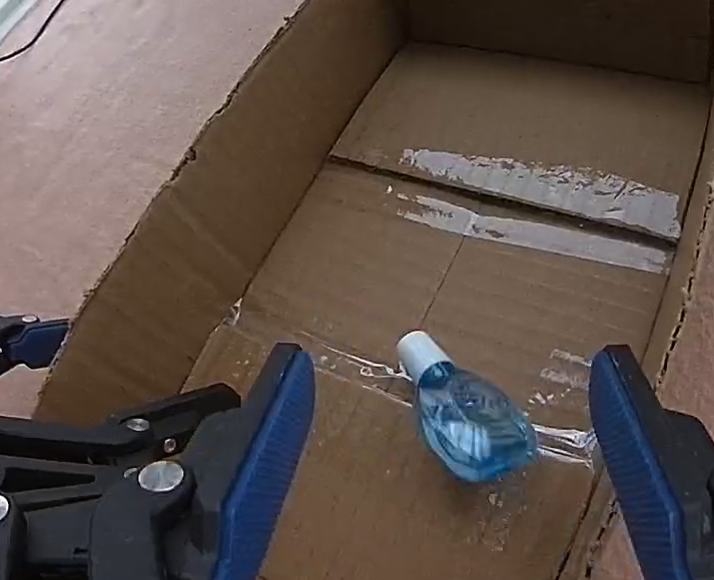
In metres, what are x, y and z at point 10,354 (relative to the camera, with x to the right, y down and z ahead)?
(-0.140, 0.030, 0.221)

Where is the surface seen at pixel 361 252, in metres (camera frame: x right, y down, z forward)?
(0.002, -0.014, 0.242)

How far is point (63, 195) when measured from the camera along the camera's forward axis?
1.128 feet

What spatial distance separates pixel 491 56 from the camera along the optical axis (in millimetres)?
264

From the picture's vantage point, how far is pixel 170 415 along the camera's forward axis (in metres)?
0.197

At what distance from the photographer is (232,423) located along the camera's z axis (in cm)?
9.6

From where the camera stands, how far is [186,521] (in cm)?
7.7

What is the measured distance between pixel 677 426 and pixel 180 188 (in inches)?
7.13

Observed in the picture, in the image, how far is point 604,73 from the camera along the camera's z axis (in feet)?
0.776

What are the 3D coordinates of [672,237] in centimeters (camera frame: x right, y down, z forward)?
(10.8, -1.6, 19.3)

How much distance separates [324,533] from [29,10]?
1.950ft

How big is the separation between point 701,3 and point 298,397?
7.87 inches

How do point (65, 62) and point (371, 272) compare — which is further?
point (65, 62)

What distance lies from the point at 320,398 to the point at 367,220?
0.246 feet

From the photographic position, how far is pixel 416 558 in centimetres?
17.9

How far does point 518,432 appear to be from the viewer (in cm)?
16.8

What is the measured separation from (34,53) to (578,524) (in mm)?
538

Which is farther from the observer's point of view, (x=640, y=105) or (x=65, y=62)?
(x=65, y=62)

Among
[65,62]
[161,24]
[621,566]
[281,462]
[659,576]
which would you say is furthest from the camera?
[65,62]

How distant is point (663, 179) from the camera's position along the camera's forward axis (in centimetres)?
20.3

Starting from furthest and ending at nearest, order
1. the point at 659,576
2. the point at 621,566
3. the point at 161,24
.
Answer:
the point at 161,24 → the point at 621,566 → the point at 659,576

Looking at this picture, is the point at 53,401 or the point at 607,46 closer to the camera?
the point at 53,401

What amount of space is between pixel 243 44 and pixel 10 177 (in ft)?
0.630
